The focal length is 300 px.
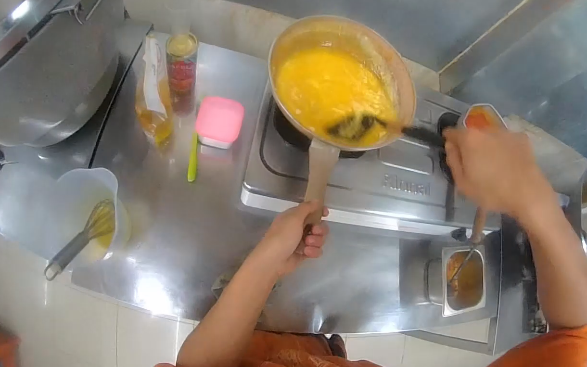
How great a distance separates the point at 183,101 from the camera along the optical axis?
0.68m

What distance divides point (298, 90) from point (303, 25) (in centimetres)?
15.3

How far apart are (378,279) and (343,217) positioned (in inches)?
8.15

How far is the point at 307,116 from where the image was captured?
1.767 ft

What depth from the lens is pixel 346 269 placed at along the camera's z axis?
0.68 meters

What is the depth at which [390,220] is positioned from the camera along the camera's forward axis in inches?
25.70

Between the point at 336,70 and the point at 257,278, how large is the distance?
0.44 metres

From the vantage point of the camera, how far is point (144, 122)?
22.24 inches

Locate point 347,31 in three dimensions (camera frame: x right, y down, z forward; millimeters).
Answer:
(115, -338, 591)

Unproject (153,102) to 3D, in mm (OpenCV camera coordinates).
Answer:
(-225, -122, 421)

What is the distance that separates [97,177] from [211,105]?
1.023 ft

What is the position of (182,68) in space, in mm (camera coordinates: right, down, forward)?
(-248, -244, 581)

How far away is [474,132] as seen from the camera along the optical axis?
9.16 inches

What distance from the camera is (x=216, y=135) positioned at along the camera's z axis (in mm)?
619

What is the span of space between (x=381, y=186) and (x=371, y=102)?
187 mm

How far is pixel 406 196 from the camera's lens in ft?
2.09

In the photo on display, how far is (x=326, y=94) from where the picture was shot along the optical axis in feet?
1.85
